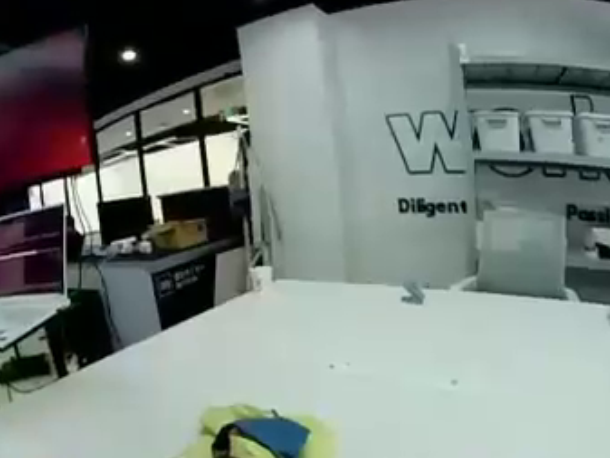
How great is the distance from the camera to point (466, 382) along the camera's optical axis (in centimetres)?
59.0

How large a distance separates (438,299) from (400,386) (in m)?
0.551

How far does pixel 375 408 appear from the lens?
0.543 metres

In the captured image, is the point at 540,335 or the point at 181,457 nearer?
the point at 181,457

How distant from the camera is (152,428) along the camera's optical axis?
51.1cm

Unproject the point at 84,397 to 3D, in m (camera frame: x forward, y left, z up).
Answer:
(0.614, 0.436, -0.328)

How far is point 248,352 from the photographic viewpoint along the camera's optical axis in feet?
2.683

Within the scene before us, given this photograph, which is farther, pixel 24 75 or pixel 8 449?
pixel 24 75

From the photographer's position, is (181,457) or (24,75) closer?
(181,457)

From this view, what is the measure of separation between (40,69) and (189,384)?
81.9 centimetres

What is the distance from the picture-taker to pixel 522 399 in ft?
1.660

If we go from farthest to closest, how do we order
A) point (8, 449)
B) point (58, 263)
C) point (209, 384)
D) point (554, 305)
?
point (554, 305)
point (58, 263)
point (209, 384)
point (8, 449)

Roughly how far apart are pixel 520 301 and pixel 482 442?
69.3 cm

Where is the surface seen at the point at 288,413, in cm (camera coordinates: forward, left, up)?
(54.8, 1.9, -28.6)

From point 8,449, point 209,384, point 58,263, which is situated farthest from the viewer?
point 58,263

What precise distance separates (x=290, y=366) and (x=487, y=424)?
1.335 ft

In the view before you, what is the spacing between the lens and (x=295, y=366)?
72.7 centimetres

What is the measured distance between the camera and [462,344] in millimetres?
752

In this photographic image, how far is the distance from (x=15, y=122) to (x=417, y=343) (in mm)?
1073

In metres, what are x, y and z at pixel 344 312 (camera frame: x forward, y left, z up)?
(1.049, -0.114, -0.229)

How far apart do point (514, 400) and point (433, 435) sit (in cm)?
17.1

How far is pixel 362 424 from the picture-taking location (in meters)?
0.504

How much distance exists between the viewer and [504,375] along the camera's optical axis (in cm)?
59.3
